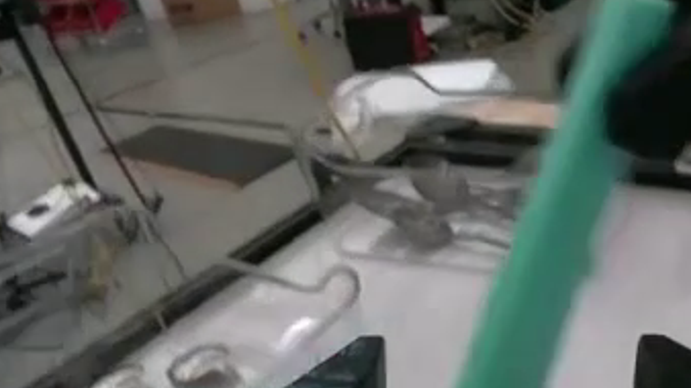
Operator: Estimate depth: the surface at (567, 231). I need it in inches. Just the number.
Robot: 3.8
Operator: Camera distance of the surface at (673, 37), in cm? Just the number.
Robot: 9.4
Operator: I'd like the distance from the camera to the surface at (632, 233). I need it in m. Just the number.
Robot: 0.478
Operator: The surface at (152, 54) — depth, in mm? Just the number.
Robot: 5636
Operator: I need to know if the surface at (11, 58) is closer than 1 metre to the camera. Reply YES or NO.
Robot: NO
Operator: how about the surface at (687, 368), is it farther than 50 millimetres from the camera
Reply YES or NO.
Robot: YES
